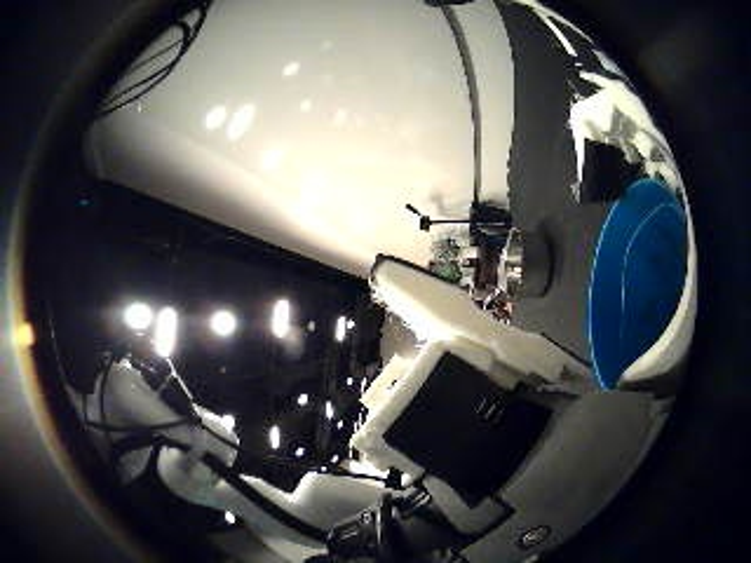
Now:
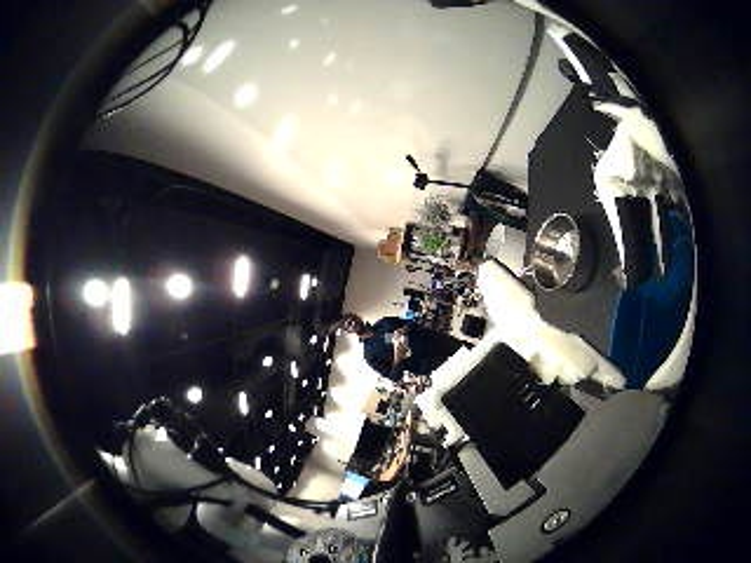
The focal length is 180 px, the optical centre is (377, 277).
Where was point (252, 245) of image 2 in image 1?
[291, 288]
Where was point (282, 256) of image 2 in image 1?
[320, 301]
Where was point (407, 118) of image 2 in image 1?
[399, 174]
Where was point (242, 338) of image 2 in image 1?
[280, 376]
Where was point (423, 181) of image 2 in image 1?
[427, 223]
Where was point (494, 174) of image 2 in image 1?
[487, 204]
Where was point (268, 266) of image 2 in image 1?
[306, 309]
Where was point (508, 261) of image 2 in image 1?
hidden
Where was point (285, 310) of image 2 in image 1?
[322, 351]
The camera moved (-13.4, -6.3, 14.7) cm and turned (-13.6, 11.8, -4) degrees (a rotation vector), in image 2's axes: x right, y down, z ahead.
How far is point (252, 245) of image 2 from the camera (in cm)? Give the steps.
In image 1: (291, 288)
Lens distortion: too large to triangulate
Depth by eye ≈ 272.7 cm
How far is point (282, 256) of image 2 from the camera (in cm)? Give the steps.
In image 1: (320, 301)
Lens distortion: small
Without the rotation = (320, 301) rotated by (13.6, -11.8, 4) degrees = (275, 252)
Shift in x = 275 - 282 = -7 px, too small to triangulate
Depth by eye ≈ 347.0 cm
